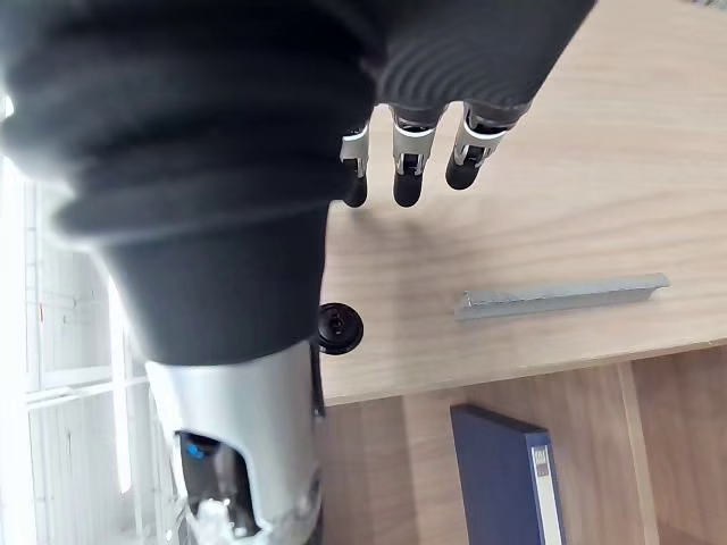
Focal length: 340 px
In this image, the depth of pixel column 450, row 266 is roughly 210 mm.
Seen from the camera, pixel column 182, row 357 lies at a depth of 55 mm.
Pixel column 588, row 491 lies at roughly 398 mm from the camera.
Relative to the camera, pixel column 426, row 437 sits at a depth of 633 mm.
Of pixel column 351, row 273 and pixel column 440, row 21, the more remote from the camera is pixel column 351, row 273.
The vector from pixel column 401, row 295 to pixel column 182, row 357 has a length of 158 mm.
The actual distance between pixel column 426, row 437 and pixel column 450, row 266 is close to 519 mm.
